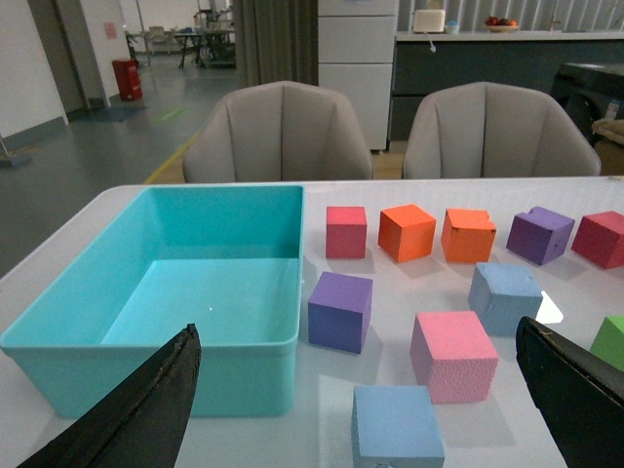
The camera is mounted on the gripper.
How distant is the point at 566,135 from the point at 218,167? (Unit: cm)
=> about 87.1 cm
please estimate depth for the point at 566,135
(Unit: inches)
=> about 37.5 in
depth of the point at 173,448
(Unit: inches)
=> about 3.3 in
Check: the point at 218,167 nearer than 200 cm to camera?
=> yep
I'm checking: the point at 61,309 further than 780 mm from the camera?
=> nope
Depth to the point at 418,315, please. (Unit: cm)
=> about 38.3 cm
